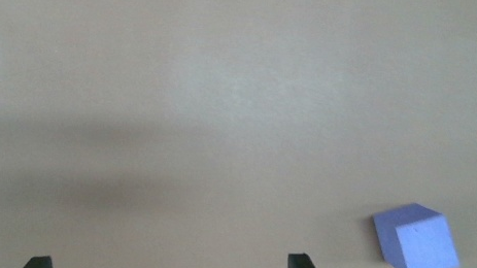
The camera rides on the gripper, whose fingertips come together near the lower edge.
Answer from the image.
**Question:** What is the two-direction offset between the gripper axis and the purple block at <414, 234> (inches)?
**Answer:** Go 10.0 inches right and 4.1 inches down.

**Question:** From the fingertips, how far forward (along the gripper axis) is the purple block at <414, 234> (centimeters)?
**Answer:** Something like 26.2 centimeters.

